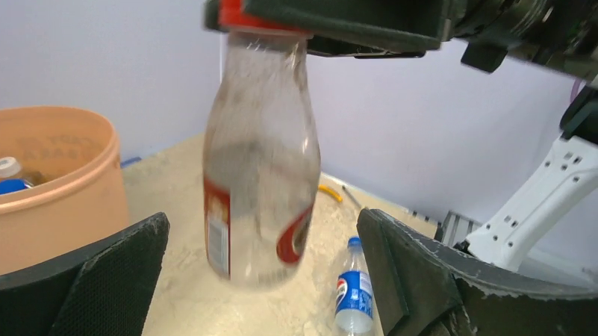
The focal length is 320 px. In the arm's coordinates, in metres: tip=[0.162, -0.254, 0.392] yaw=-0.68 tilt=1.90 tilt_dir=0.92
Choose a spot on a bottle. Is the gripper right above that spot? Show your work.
Bottle: at (260, 154)
Spot straight below the gripper: (269, 215)
Offset right in the picture ≈ -0.005 m
Offset up in the picture ≈ 0.003 m
Picture right, in the arm's axes = (cos(yaw), sin(yaw)) = (cos(-0.68), sin(-0.68)) = (0.778, -0.629)
Picture up, in the arm's axes = (-sin(yaw), cos(yaw)) = (0.629, 0.778)
Move = offset right × picture right + offset up × picture up = -0.005 × (0.778, -0.629) + 0.003 × (0.629, 0.778) = (-0.002, 0.005) m
Goal = tip + move = (0.162, -0.254) + (-0.002, 0.005) = (0.160, -0.249) m
Distance to move = √((-0.002)² + 0.005²) = 0.005 m
Lined up (within 0.02 m)? 0.005 < 0.02, so yes
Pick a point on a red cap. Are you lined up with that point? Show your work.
Red cap: at (234, 18)
Spot straight below the gripper: (269, 215)
Offset right in the picture ≈ -0.019 m
Offset up in the picture ≈ 0.011 m
Picture right, in the arm's axes = (cos(yaw), sin(yaw)) = (cos(-0.68), sin(-0.68)) = (0.778, -0.629)
Picture up, in the arm's axes = (-sin(yaw), cos(yaw)) = (0.629, 0.778)
Move = offset right × picture right + offset up × picture up = -0.019 × (0.778, -0.629) + 0.011 × (0.629, 0.778) = (-0.008, 0.021) m
Goal = tip + move = (0.162, -0.254) + (-0.008, 0.021) = (0.154, -0.233) m
Distance to move = √((-0.008)² + 0.021²) = 0.022 m
Lined up (within 0.02 m)? 0.022 ≥ 0.02, so no
